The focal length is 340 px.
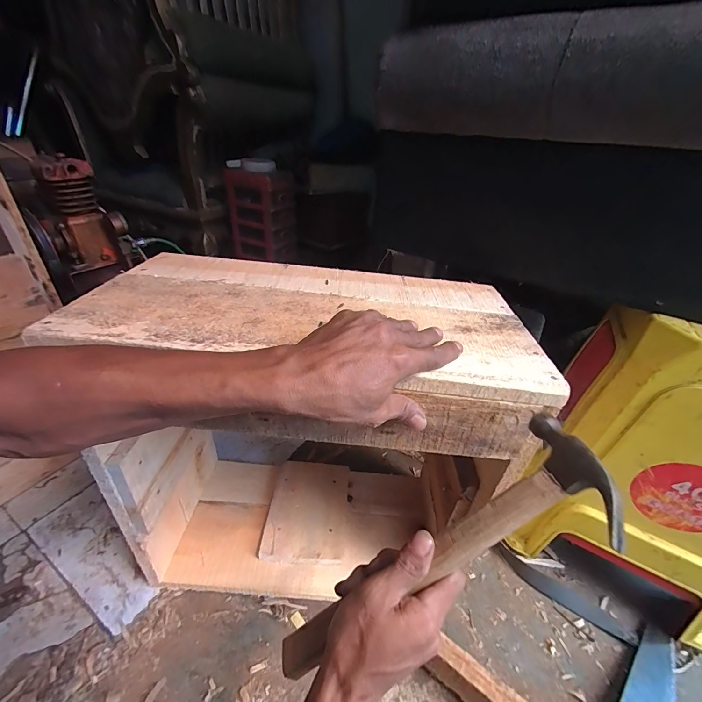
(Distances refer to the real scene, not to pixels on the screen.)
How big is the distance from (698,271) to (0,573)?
1.21 m

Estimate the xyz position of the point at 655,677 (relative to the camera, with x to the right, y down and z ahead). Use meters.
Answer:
(0.436, 0.469, 0.485)

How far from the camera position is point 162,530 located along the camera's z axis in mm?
524

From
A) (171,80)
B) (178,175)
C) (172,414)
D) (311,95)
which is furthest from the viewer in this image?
(311,95)

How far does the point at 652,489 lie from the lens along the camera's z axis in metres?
0.49

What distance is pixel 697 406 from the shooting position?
0.43 meters

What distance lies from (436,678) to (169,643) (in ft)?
1.30

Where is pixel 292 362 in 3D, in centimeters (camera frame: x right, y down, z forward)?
(-4.3, 0.9, 25.1)

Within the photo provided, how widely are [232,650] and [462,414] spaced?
51.5cm

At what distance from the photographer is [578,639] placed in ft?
1.76

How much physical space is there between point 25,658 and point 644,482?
0.92 metres

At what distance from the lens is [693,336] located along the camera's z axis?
0.42m

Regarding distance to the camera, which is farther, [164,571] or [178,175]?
[178,175]

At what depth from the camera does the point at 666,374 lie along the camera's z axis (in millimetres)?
434

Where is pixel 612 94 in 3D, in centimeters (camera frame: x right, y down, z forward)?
(30.9, -30.3, 39.9)

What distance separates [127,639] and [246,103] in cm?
118.3

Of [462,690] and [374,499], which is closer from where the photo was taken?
[462,690]

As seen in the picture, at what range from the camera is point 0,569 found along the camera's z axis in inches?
22.03

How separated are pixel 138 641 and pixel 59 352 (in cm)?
52.4

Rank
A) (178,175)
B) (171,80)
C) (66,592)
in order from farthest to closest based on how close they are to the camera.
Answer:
(178,175), (171,80), (66,592)

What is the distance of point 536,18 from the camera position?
40.1cm

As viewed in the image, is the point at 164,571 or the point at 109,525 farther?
the point at 109,525

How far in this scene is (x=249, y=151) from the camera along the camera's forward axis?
104.6 centimetres
